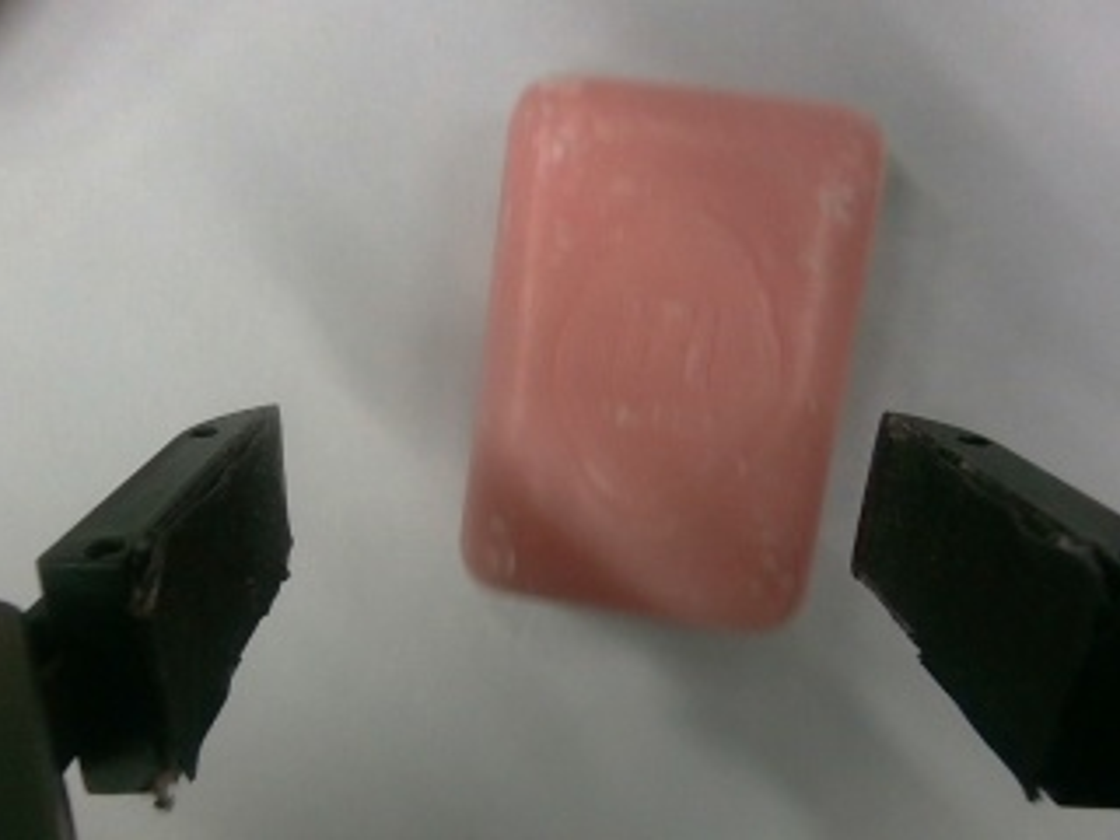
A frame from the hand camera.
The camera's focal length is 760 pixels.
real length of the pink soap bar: 7 centimeters
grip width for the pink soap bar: 5 centimeters
